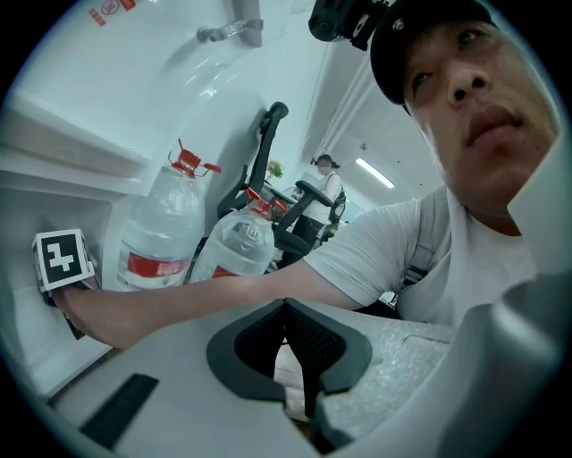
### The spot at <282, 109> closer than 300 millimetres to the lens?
no

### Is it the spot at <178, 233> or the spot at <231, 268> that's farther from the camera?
spot at <231, 268>

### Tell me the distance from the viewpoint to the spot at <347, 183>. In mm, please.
4359

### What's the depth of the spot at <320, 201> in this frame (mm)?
756

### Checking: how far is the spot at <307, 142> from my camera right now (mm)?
3150

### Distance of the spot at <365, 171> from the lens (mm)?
3363

